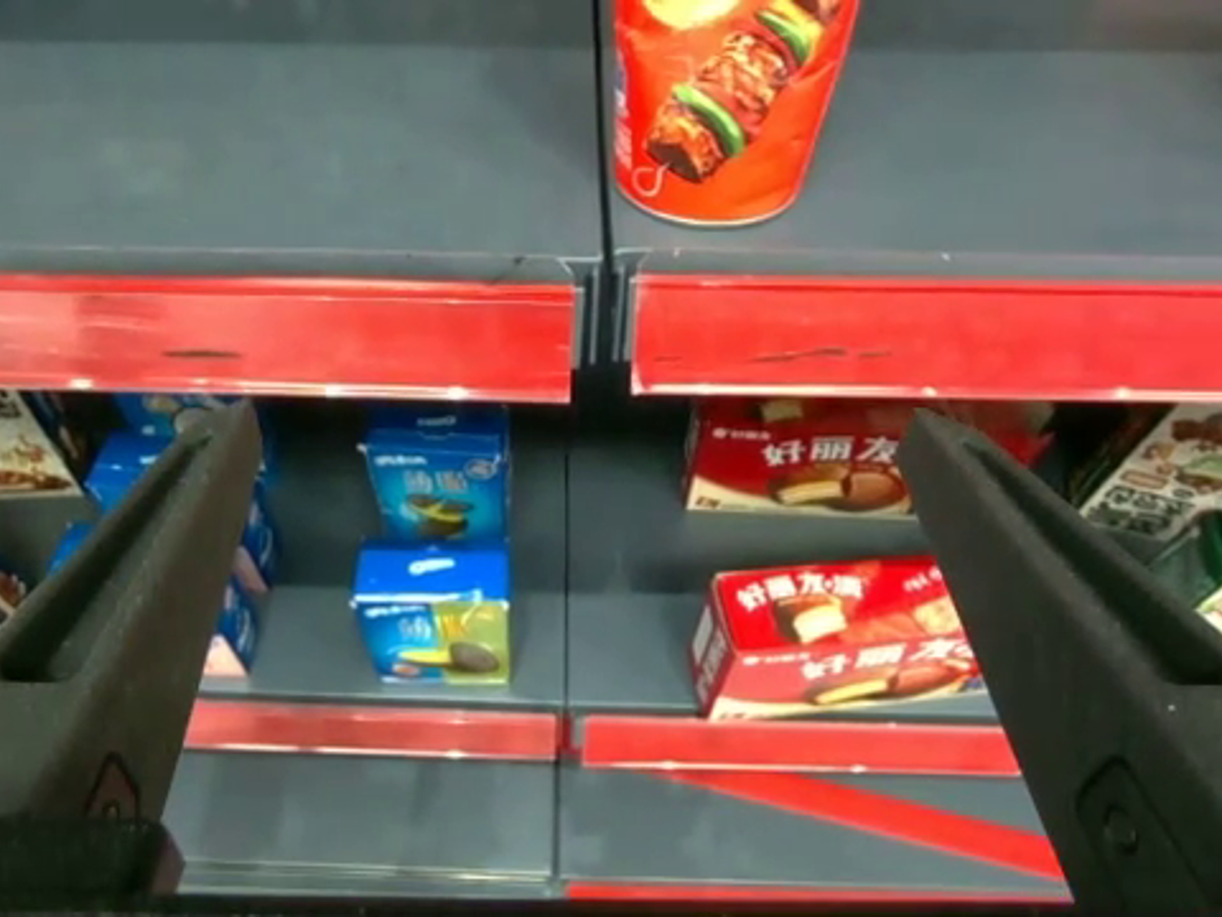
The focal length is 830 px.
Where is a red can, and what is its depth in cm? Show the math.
Position in the image: (731, 103)
Edge pixels: (617, 113), (826, 113)
Size in the image = 826 - 617 = 209 px
Real size ≈ 6.4 cm
Distance = focal length * real size / size in the image = 830 * 6.4 / 209 = 25.4 cm
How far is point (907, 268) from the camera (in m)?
0.269
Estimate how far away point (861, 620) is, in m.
0.518
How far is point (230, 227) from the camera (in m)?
0.283
